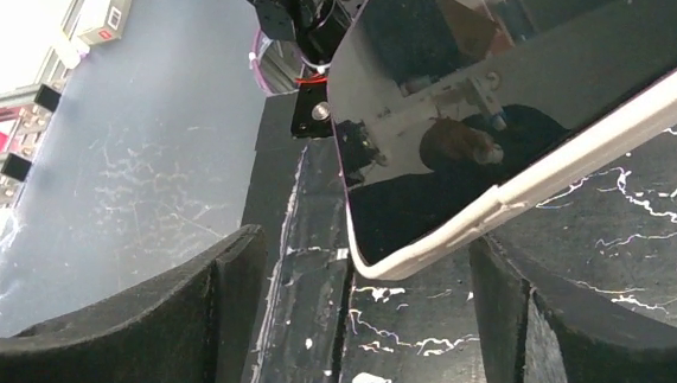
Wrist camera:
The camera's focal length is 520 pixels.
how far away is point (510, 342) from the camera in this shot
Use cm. approximately 9.4 cm
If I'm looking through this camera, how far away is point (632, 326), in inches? approximately 2.8 in
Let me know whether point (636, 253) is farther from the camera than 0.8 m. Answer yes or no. no
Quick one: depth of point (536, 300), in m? approximately 0.085 m
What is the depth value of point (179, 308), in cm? approximately 9.0 cm
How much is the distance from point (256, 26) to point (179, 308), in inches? approximately 22.3 in
